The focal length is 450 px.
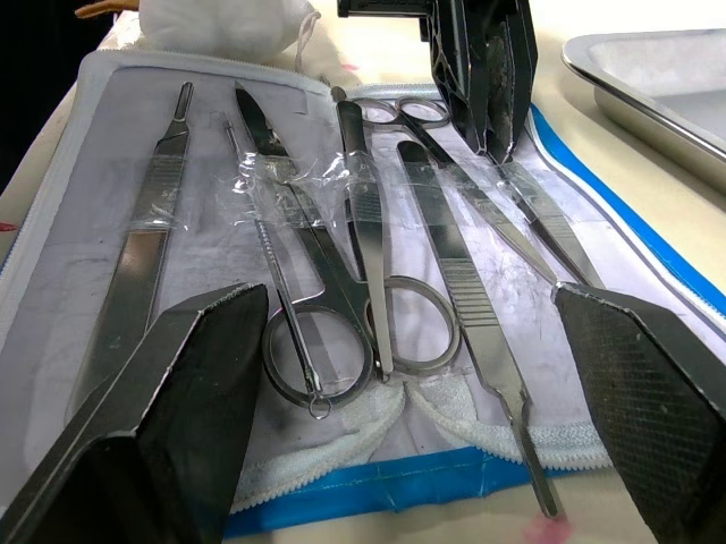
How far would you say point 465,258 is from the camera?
128 millimetres

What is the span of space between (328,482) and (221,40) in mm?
184

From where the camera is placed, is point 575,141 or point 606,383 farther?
point 575,141

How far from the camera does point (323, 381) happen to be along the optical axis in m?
0.097

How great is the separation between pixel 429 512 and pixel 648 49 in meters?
0.251

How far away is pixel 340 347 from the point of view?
0.341ft

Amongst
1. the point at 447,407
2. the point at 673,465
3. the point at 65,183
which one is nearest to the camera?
the point at 673,465

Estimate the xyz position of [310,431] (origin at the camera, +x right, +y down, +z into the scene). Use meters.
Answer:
(-0.010, 0.033, 0.090)

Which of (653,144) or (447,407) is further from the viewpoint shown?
(653,144)

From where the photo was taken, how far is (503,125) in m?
0.167

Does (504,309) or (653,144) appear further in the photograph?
(653,144)

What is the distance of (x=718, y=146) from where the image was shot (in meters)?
0.159

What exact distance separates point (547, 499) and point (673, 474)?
2.8 centimetres

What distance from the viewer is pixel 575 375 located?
10.4 cm

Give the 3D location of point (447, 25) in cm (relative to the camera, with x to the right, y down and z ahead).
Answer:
(3.2, -9.0, 16.3)

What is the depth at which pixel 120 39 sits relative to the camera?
20.8 cm

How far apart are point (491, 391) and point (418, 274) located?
3.8 cm

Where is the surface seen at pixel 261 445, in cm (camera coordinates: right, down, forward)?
(-2.0, 3.5, 8.6)

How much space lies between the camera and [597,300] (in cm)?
8.0

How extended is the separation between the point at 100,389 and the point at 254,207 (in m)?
0.076

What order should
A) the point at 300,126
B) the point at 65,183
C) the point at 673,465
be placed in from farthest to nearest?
the point at 300,126, the point at 65,183, the point at 673,465

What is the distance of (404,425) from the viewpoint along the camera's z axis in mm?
93

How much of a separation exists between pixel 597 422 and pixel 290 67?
20.3cm
